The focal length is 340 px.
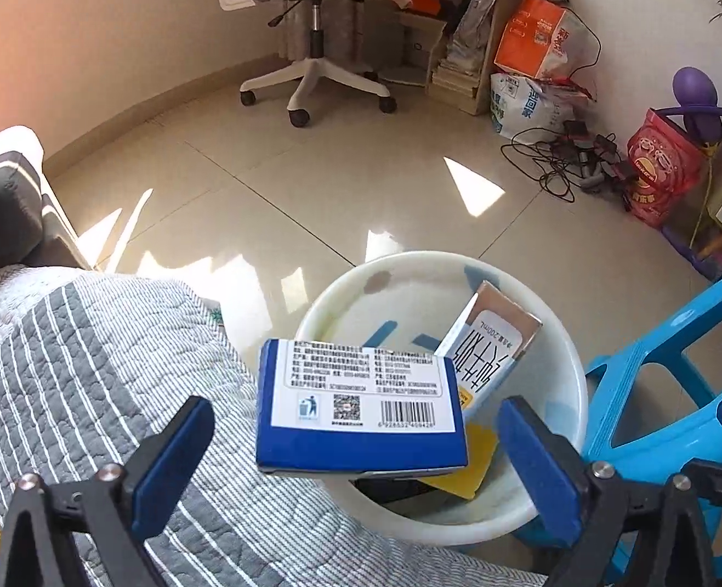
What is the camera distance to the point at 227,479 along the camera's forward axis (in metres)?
0.168

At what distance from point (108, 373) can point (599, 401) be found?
1.825 feet

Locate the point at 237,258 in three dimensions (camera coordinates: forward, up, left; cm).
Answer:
(63.3, 7.1, 24.4)

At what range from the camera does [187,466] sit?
0.082 metres

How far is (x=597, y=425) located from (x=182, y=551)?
1.465 feet

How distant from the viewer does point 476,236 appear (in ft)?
2.300

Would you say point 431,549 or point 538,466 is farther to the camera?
point 431,549

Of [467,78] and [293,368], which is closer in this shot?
[293,368]

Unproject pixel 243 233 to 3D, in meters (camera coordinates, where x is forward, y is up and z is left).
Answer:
(0.673, 0.127, 0.247)

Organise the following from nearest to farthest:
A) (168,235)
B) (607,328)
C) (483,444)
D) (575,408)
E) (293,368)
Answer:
(293,368) → (575,408) → (483,444) → (607,328) → (168,235)

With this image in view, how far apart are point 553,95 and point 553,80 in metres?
0.054

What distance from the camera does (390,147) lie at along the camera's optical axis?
900mm

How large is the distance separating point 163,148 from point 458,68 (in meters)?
1.103

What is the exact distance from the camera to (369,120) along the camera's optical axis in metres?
1.006

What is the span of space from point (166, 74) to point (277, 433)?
155.2 cm

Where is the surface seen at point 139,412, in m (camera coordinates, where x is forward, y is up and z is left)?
(0.184, -0.080, 0.151)

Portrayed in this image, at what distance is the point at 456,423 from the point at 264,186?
2.545 ft

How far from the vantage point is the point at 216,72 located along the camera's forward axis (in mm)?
1167

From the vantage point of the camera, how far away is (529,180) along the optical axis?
2.851ft

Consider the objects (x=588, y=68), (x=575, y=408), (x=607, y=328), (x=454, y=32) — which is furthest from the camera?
(x=454, y=32)

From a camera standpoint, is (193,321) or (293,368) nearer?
(293,368)

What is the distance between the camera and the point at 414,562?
0.531 ft

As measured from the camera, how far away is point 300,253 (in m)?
0.645
